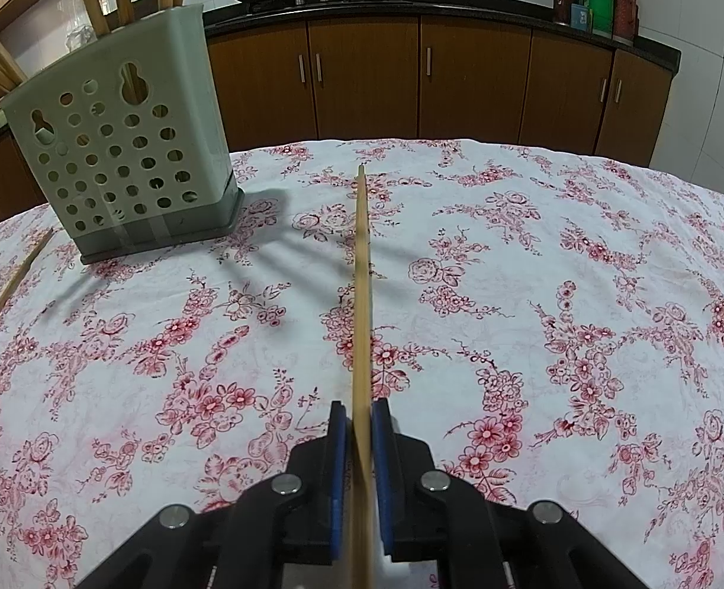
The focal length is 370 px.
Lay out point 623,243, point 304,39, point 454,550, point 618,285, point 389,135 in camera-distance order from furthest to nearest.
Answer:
point 389,135 > point 304,39 > point 623,243 > point 618,285 > point 454,550

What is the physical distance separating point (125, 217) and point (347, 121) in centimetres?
123.2

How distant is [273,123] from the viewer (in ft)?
4.121

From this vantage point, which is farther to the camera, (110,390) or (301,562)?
(110,390)

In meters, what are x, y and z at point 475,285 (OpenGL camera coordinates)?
(0.058, 0.005, -0.180)

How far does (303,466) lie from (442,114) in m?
1.410

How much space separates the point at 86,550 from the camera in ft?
0.278

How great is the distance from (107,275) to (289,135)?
1.254 m

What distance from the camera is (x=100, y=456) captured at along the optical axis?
115 millimetres

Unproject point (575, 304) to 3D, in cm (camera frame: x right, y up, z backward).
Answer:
(11.3, -0.3, -16.8)

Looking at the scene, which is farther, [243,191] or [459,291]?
[243,191]

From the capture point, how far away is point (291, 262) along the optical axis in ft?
0.646

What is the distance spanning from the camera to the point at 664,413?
117 mm

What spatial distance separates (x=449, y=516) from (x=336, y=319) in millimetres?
113

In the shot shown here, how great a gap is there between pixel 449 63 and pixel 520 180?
113.4 cm

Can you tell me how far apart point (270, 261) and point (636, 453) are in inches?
8.05

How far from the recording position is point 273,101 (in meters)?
1.191

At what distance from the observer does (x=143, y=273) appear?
7.86 inches

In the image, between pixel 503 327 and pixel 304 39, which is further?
pixel 304 39

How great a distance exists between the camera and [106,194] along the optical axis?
0.183 m

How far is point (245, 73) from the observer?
110.0 cm

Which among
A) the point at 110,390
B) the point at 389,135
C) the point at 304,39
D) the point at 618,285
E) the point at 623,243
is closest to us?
the point at 110,390

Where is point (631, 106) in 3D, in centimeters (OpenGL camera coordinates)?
(116.8, 85.2, -109.9)
